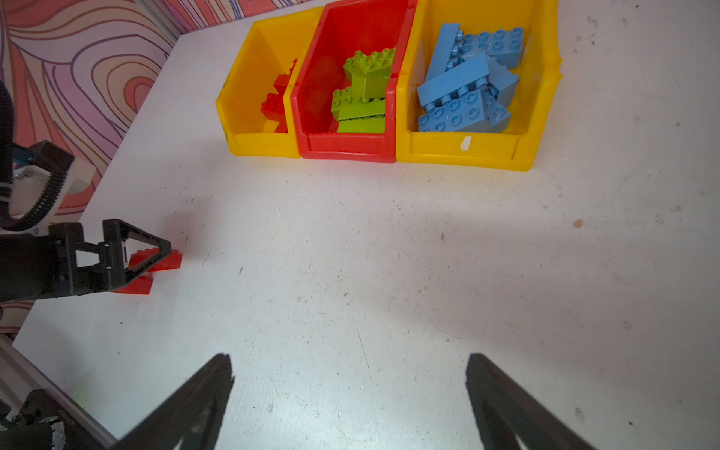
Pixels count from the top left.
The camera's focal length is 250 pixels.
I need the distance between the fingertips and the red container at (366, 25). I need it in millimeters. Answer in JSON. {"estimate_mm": 366}
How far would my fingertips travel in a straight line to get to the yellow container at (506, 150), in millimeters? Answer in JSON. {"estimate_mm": 218}
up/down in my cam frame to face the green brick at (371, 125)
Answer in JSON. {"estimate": "up"}
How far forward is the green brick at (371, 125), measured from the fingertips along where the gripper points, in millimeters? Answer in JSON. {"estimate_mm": 240}
